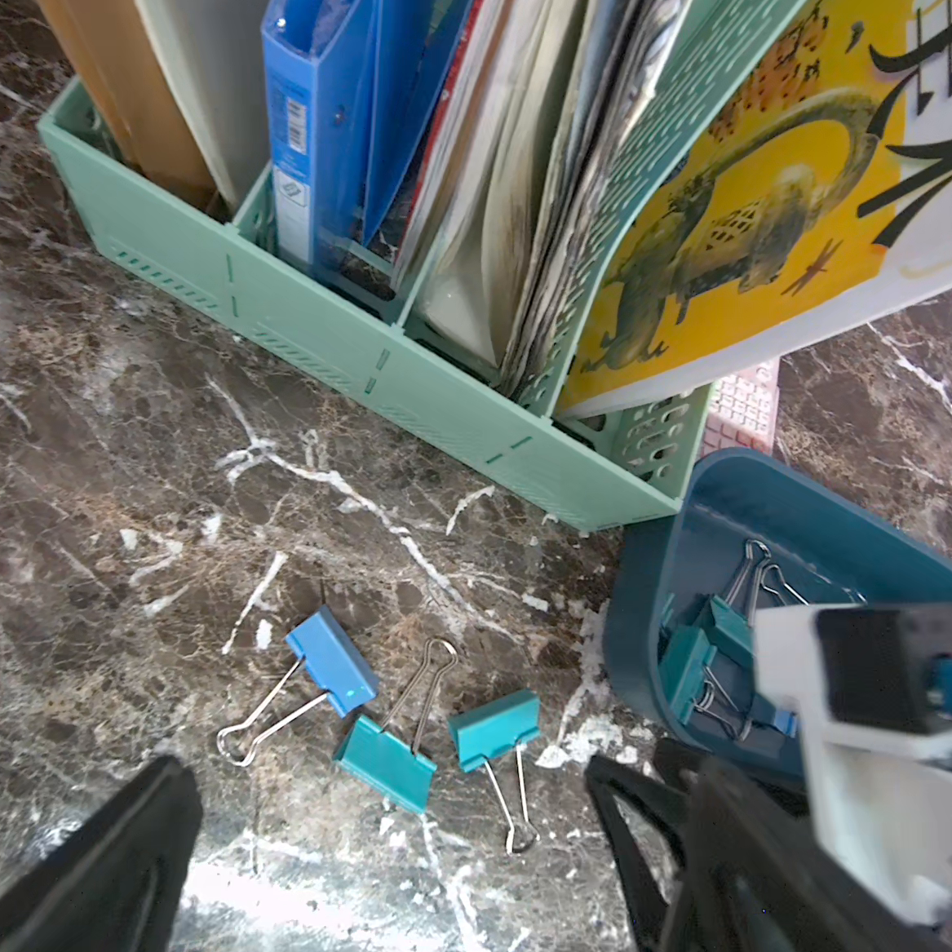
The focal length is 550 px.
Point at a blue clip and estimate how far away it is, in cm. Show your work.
Pixel: (334, 661)
Edge pixels: (217, 745), (355, 647)
Span in pixels = √((355 − 217)² + (745 − 647)²) = 169 px
Physical span ≈ 8.3 cm
Distance from the camera = focal length × physical span / span in pixels = 550 × 8.3 / 169 = 27.0 cm
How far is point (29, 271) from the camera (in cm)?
29.3
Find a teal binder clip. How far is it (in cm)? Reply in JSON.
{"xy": [387, 763], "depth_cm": 28.6}
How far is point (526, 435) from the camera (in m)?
0.27
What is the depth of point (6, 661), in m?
0.26
